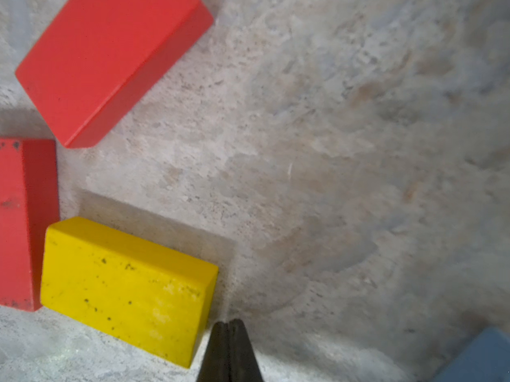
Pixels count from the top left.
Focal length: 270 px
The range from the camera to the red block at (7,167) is 10 cm.
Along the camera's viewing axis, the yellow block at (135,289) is 9 cm out.
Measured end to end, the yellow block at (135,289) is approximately 6 cm.
